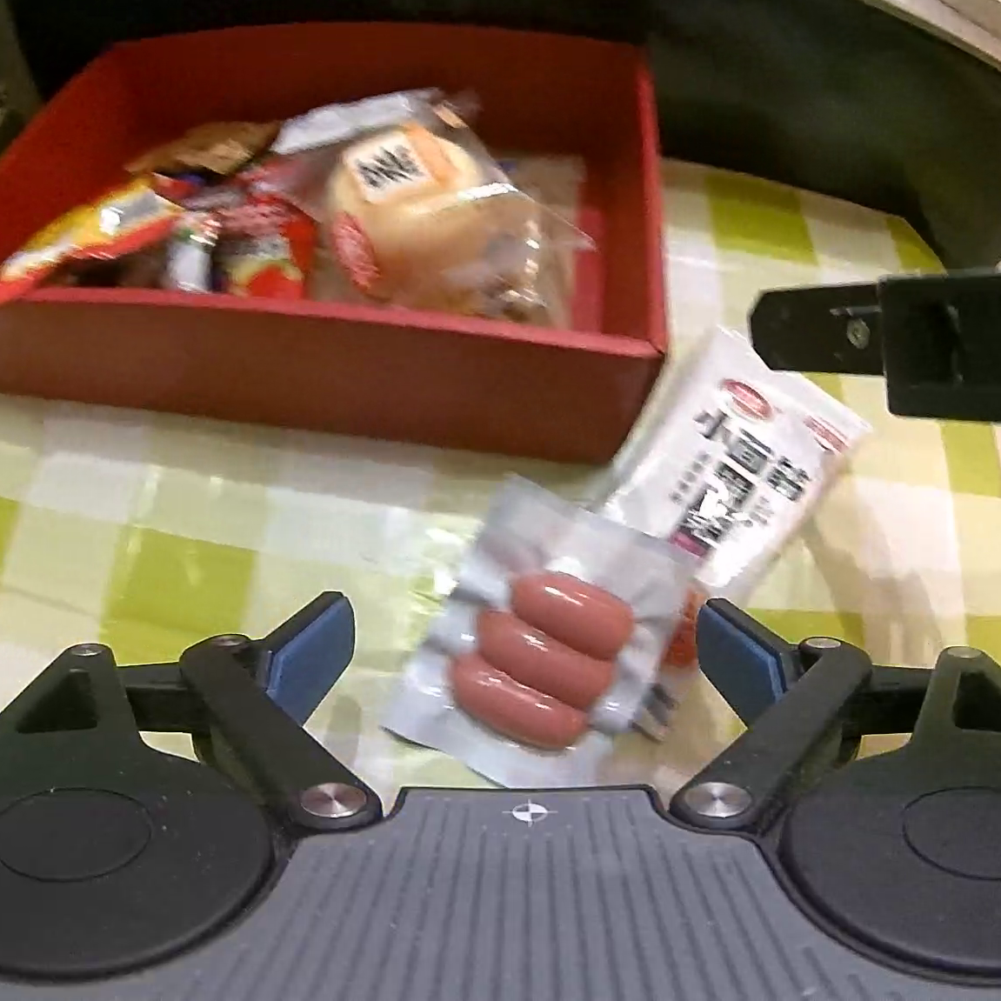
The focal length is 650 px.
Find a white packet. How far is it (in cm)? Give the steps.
Location: (532, 531)
Endpoints: (447, 599), (646, 694)
Span in pixels = √((646 − 447)² + (694 − 599)²) = 221 px
Actual span ≈ 6.8 cm
Depth = focal length × actual span / span in pixels = 650 × 6.8 / 221 = 20.0 cm
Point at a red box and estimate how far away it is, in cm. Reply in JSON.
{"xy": [392, 375], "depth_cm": 19.3}
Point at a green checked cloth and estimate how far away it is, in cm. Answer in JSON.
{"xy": [1, 531], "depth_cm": 19.6}
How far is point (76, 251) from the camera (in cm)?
17.2
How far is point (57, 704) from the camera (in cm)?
7.3
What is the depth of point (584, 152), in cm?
30.4
